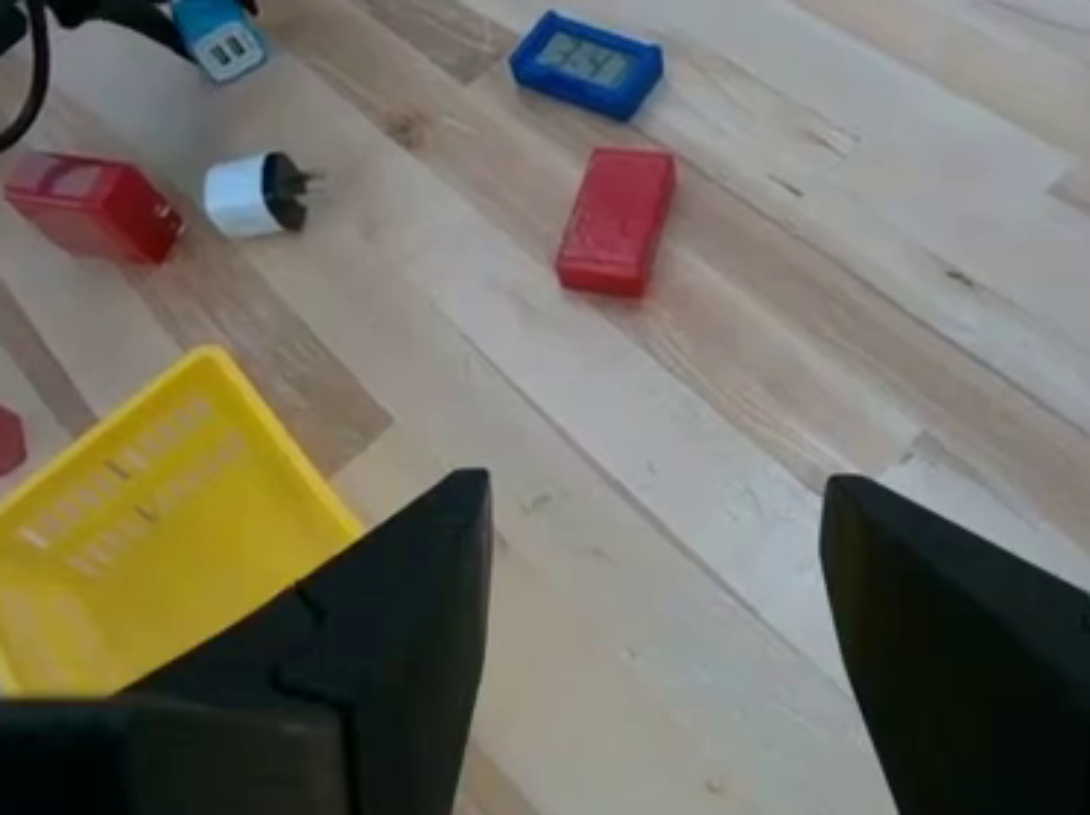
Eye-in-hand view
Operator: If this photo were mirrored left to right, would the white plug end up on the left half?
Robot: no
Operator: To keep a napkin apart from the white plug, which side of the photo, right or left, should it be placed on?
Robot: right
